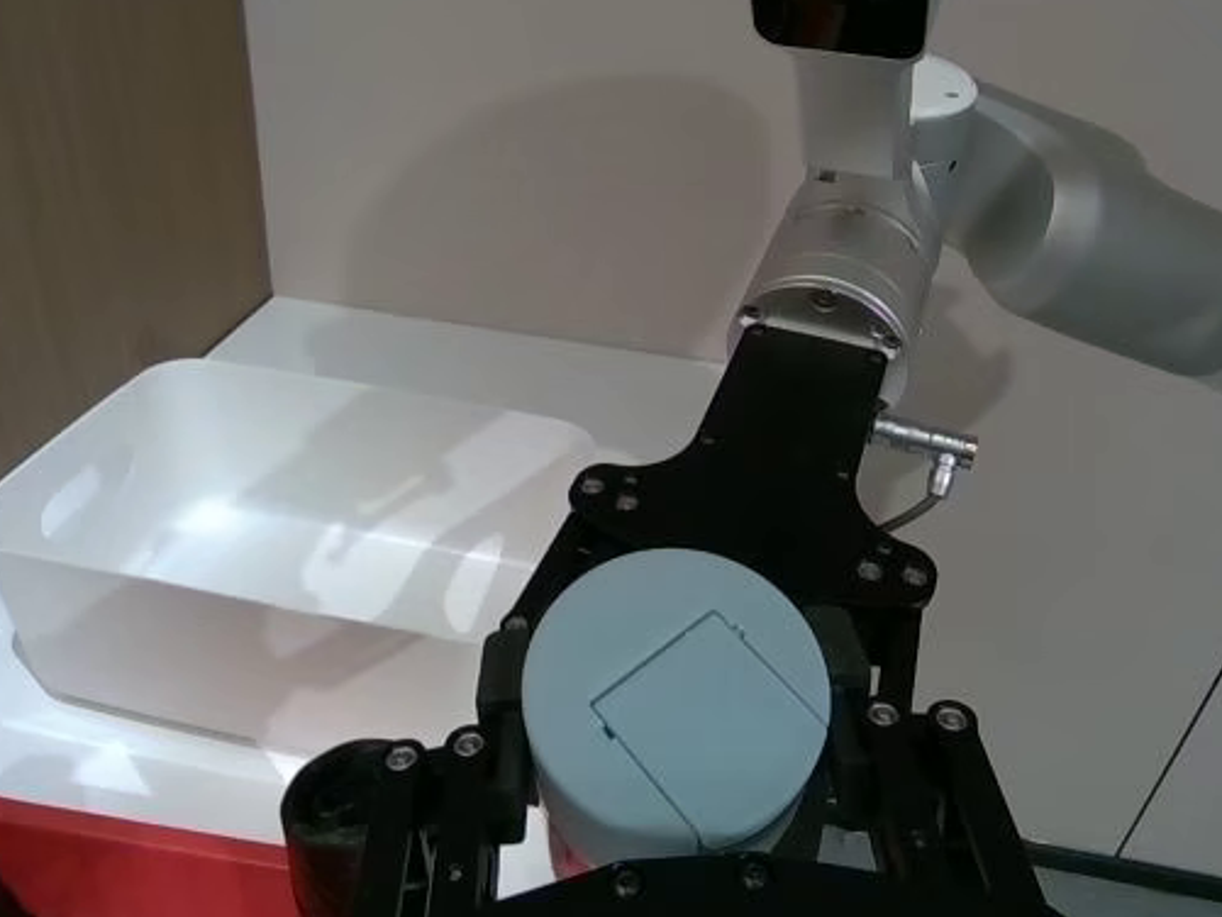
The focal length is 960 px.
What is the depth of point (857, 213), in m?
0.311
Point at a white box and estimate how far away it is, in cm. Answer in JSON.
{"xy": [267, 557], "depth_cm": 64.1}
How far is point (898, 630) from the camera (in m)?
0.210
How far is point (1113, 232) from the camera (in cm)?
35.5
